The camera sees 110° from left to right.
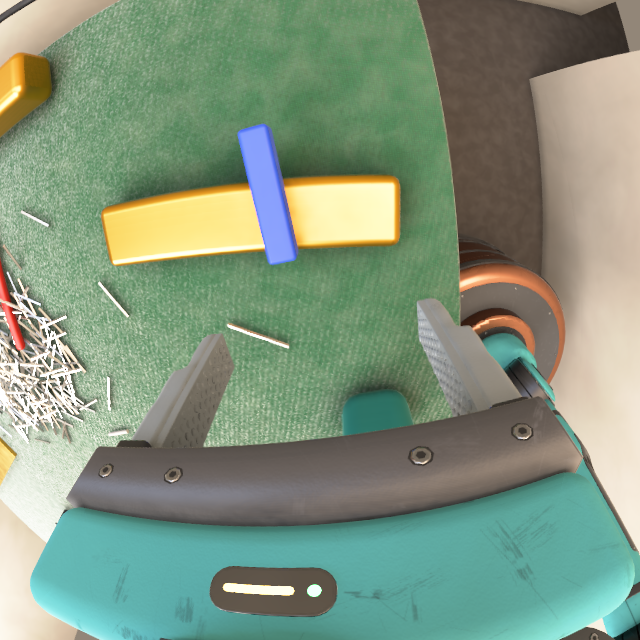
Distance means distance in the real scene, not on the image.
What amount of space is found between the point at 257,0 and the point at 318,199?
0.273 meters

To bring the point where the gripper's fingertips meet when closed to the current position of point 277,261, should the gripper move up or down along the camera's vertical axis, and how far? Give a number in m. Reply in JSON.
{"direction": "up", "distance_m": 0.066}

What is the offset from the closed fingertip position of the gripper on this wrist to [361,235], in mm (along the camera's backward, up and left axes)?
(-190, 97, -44)

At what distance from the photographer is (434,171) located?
353mm

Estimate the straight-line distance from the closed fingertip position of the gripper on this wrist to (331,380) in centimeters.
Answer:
34.5

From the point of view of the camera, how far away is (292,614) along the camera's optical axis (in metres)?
0.032

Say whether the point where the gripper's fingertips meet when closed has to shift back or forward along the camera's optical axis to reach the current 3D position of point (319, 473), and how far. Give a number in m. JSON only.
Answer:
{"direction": "back", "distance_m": 0.096}

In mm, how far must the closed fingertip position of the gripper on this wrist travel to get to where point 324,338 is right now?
304

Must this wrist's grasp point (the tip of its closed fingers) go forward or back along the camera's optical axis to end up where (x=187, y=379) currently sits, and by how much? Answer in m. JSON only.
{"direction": "back", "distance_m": 0.034}

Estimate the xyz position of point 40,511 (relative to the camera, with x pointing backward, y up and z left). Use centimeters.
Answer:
(-85.5, -78.5, 114.6)

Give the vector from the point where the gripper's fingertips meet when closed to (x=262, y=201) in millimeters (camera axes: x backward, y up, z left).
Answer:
(-147, 120, 55)

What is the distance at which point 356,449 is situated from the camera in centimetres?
6.0

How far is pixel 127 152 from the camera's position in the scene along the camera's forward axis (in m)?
0.342

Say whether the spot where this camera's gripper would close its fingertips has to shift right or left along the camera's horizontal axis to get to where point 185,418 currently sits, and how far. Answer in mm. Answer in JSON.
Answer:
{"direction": "left", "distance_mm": 46}

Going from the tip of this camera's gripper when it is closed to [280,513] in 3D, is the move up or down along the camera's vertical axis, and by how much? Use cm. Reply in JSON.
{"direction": "down", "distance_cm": 2.6}

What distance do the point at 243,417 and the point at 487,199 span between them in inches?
42.32

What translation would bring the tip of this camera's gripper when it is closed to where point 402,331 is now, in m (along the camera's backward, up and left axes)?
(-0.296, -0.009, -0.114)

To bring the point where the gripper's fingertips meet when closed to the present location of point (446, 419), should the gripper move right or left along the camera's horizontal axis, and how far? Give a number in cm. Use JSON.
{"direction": "right", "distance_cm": 2.5}

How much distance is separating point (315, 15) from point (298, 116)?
135 millimetres

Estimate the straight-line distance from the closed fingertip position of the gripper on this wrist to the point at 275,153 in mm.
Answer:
223
